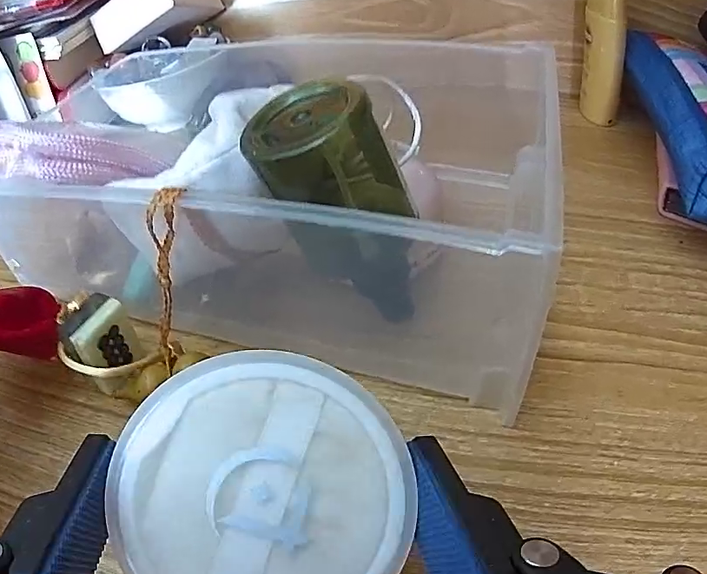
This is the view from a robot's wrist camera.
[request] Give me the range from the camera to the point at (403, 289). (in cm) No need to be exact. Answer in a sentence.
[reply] The depth of the point at (403, 289) is 16 cm.
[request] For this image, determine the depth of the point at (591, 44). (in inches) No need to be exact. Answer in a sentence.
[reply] The distance from the camera to the point at (591, 44) is 12 in.
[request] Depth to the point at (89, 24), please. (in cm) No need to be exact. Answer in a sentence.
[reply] The camera sees the point at (89, 24) at a depth of 33 cm.
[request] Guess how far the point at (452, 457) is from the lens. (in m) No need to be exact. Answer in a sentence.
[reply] The range from the camera to the point at (452, 457) is 0.17 m.
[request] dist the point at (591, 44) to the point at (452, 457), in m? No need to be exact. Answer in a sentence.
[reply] A straight line from the point at (591, 44) to the point at (452, 457) would be 0.29 m long.
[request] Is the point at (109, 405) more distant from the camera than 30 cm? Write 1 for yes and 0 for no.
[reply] 0
